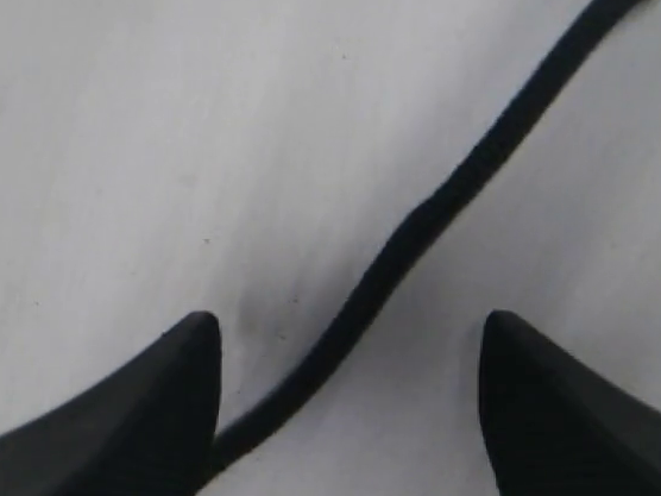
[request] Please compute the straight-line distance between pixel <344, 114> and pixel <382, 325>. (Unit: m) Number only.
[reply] 0.049
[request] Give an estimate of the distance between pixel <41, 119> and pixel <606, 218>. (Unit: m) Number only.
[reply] 0.134
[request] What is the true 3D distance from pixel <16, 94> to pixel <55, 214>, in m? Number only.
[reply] 0.031
